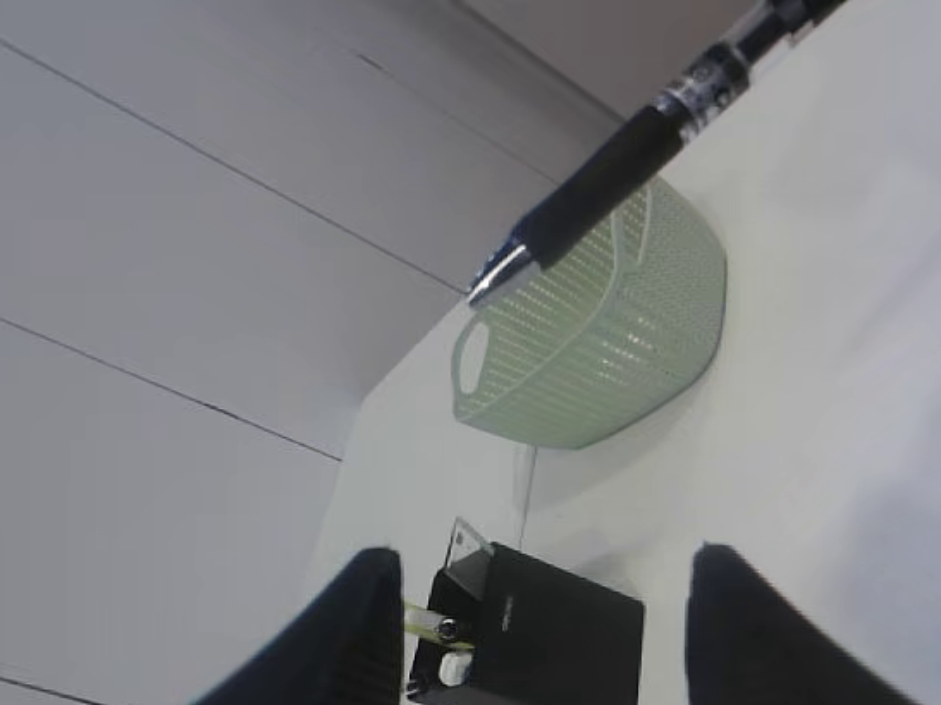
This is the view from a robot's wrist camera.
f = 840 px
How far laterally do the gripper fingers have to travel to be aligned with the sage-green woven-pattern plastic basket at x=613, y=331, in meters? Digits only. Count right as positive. +0.045
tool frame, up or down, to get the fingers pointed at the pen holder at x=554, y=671 down
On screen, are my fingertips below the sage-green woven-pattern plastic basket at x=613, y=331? yes
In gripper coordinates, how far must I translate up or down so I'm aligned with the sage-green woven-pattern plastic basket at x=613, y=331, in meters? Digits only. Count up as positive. -0.073
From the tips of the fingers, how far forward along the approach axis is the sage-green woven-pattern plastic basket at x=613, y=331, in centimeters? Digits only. 36.5
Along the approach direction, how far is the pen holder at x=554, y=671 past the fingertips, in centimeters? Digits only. 25.0
